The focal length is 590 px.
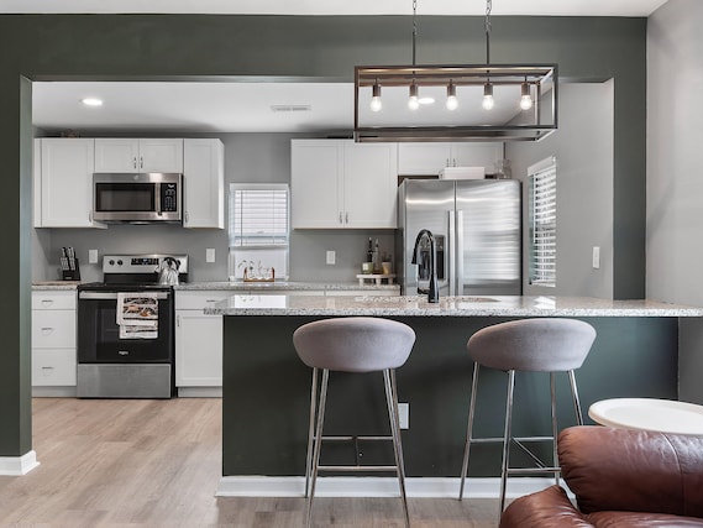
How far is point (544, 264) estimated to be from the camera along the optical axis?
4389 mm

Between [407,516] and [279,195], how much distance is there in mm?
3594

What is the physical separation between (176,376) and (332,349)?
288 cm

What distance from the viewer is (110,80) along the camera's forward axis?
3101mm

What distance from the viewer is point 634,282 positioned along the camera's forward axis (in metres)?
3.12

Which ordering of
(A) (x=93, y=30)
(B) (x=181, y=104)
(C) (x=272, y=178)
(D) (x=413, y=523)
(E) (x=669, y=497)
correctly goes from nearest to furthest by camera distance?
(E) (x=669, y=497) < (D) (x=413, y=523) < (A) (x=93, y=30) < (B) (x=181, y=104) < (C) (x=272, y=178)

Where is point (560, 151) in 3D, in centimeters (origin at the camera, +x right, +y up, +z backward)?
(136, 73, -391)

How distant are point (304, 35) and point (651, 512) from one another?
2.56 m

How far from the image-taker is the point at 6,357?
9.86ft

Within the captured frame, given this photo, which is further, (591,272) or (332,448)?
(591,272)

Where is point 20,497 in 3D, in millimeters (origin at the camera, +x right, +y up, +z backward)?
(-1529, -1079, -2695)

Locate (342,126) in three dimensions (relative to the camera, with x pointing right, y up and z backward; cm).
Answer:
(-8, 120, -519)

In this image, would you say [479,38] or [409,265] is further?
[409,265]

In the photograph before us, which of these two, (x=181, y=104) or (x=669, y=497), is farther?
(x=181, y=104)

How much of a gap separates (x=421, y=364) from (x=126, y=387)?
2857 millimetres

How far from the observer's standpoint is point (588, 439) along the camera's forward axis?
162cm

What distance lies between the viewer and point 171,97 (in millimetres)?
4189

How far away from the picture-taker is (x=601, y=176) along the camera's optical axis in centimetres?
329

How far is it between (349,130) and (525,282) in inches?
79.5

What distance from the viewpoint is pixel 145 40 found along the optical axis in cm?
302

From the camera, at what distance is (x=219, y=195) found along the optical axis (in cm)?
511

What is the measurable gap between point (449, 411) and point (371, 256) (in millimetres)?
2719

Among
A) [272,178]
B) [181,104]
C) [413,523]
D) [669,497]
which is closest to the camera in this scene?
[669,497]
